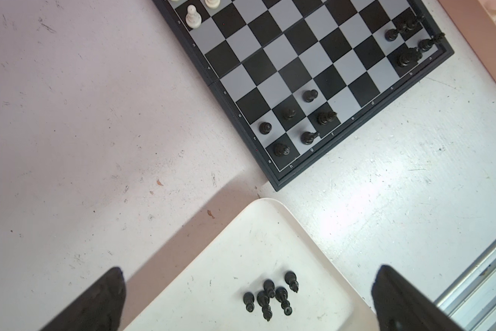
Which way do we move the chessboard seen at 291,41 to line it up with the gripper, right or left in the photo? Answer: left
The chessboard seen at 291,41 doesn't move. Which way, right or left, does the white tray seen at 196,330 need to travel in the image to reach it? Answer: right
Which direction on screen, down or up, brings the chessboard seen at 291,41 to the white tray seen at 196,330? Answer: down
